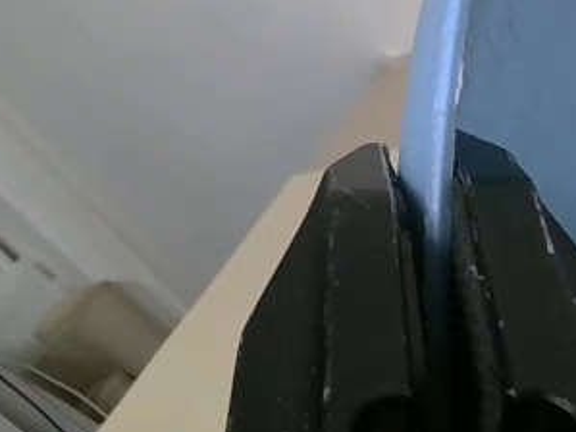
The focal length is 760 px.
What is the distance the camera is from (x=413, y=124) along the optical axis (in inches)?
3.14

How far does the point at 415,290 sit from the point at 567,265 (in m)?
0.014

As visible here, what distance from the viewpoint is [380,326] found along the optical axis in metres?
0.065

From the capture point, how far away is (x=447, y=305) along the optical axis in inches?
2.89

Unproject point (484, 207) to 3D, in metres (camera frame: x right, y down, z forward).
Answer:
(0.019, -0.001, 0.072)

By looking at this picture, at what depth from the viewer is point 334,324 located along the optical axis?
0.065 m

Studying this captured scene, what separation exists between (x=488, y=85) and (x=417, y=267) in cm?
4.6

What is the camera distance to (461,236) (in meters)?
0.073

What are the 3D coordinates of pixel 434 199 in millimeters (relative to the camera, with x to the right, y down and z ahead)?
(15, -2, 75)

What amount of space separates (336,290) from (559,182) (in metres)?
0.070

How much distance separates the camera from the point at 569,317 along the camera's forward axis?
65 mm

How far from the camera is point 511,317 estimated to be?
0.065 meters

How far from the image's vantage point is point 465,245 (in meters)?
0.071

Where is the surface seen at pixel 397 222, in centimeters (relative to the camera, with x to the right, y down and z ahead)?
(1.1, 0.1, 7.3)

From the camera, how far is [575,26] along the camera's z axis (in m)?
0.126
